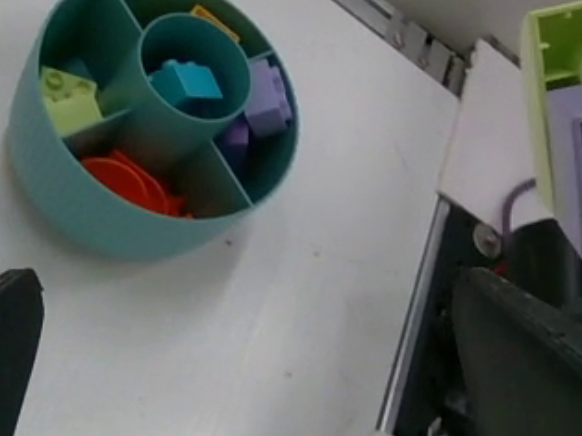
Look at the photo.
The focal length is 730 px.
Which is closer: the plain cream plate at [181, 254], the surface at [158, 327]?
This photo doesn't show any plain cream plate.

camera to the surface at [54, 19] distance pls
36.5 centimetres

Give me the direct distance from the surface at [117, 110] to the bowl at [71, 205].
5.4 centimetres

